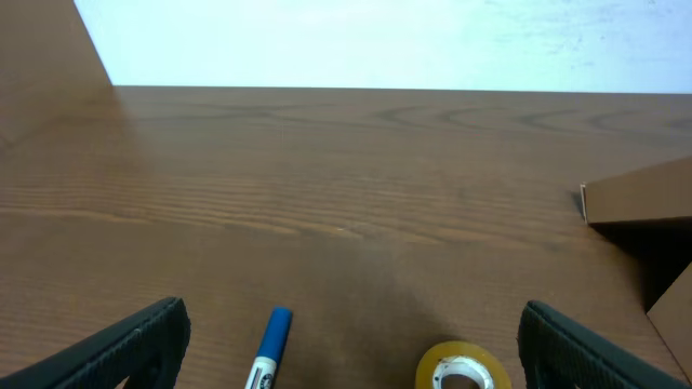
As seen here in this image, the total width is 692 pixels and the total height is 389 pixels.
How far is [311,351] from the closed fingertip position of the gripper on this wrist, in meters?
0.168

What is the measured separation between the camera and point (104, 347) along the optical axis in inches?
2.67

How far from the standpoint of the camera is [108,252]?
12.79 inches

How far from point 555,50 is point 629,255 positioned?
0.340m

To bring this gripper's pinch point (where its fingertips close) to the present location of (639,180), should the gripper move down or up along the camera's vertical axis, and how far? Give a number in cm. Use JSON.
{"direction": "up", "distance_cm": 4.4}

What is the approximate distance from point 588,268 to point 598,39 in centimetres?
37.6

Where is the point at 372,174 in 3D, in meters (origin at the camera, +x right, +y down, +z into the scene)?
(0.027, -0.024, 0.402)

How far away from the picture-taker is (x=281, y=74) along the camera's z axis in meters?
0.595

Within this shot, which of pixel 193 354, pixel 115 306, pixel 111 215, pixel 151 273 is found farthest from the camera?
pixel 111 215

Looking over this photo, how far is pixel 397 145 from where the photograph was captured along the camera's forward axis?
44.8 cm

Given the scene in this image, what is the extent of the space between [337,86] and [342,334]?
0.443 m

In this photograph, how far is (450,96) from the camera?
0.549 meters

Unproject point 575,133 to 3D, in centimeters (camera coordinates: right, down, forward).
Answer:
(29.3, -8.0, 45.0)

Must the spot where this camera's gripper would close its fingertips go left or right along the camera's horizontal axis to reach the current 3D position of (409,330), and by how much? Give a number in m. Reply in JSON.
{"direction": "right", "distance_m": 0.045}

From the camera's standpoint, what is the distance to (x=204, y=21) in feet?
1.823

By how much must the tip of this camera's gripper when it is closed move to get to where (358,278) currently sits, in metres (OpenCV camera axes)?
(0.009, 0.035, 0.196)

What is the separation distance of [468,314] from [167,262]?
0.851 ft

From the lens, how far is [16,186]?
0.417 metres

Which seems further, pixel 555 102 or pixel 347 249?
pixel 555 102

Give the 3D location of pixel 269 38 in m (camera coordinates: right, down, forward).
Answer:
(-0.126, -0.251, 0.559)

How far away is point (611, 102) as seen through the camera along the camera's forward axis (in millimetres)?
513

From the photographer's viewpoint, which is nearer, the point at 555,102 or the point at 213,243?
the point at 213,243

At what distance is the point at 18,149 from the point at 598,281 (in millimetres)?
705

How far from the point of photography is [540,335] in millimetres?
85

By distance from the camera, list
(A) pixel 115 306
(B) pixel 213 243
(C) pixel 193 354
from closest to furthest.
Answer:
(C) pixel 193 354, (A) pixel 115 306, (B) pixel 213 243

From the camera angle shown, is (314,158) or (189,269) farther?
(314,158)

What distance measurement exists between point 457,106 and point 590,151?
0.184 meters
